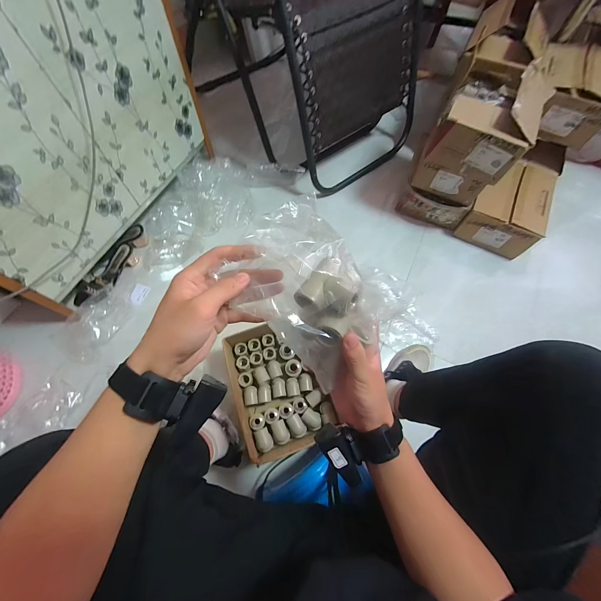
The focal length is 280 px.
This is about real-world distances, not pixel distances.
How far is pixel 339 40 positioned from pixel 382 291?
28.53 inches

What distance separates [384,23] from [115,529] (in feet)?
4.206

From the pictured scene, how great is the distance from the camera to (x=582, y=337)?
1.126 meters

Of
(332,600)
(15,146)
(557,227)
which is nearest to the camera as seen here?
(332,600)

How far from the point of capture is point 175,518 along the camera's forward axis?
32.4cm

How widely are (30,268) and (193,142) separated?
24.76 inches

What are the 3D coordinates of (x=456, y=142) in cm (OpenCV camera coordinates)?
(42.0, -42.6, 75.4)

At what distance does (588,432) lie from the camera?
31.4cm

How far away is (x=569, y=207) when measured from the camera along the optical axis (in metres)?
1.394

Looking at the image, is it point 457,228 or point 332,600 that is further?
point 457,228

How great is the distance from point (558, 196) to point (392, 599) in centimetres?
188.8

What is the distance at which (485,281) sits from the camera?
87.7cm

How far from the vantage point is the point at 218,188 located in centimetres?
95.2

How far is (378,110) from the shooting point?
3.567 feet

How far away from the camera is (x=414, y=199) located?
964 millimetres

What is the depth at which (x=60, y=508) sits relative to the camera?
0.216m

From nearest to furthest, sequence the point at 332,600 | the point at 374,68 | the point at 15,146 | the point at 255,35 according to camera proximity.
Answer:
the point at 332,600, the point at 15,146, the point at 374,68, the point at 255,35

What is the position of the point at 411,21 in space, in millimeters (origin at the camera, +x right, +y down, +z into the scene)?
(360, -903, 905)

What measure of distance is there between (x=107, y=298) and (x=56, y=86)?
0.513 metres

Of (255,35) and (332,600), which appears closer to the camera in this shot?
(332,600)

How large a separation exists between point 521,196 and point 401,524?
1.061 metres

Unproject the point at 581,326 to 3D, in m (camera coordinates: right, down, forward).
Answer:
(1.130, 0.104, 1.124)

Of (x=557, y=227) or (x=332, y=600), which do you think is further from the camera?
(x=557, y=227)
